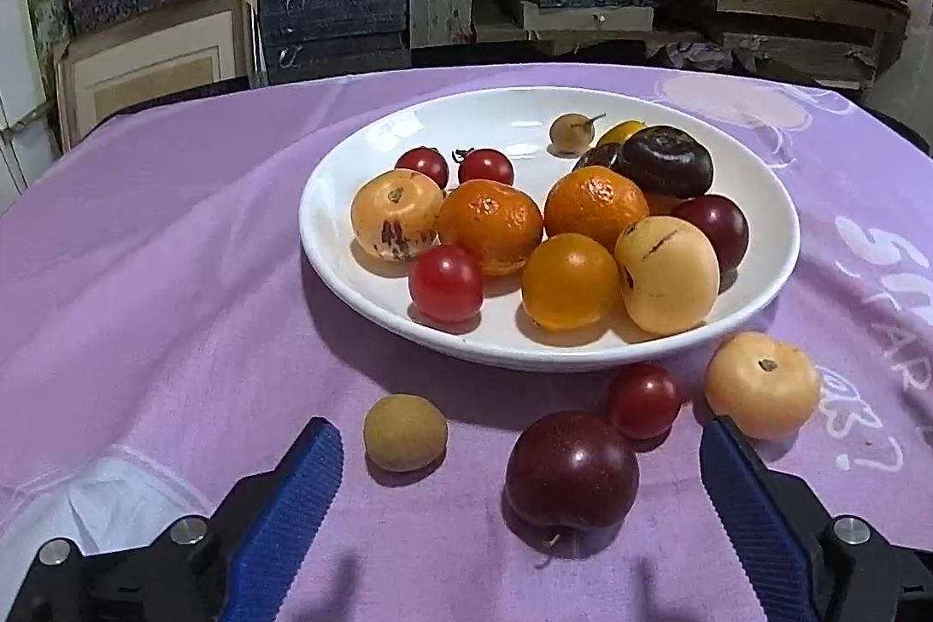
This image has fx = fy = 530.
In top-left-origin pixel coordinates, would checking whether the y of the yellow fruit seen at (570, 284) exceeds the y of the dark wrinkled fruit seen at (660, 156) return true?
Yes.
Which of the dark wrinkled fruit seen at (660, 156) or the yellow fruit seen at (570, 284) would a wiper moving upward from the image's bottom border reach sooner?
The yellow fruit.
